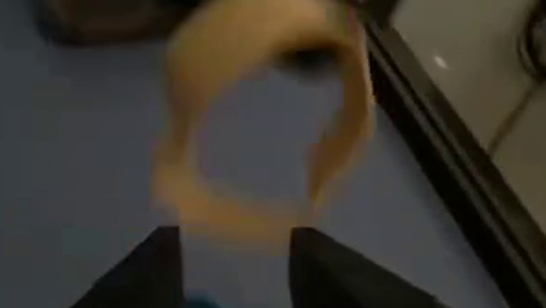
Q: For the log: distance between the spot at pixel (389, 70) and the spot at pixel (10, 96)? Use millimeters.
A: ~248 mm.
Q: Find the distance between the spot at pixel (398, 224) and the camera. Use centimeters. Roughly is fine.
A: ~36 cm.
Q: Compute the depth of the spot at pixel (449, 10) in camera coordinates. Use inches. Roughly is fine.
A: ~87 in.
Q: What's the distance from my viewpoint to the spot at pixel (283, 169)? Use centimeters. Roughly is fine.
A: ~36 cm.
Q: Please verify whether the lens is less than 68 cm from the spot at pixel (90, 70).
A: Yes.
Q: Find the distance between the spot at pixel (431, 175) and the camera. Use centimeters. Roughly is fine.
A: ~39 cm.
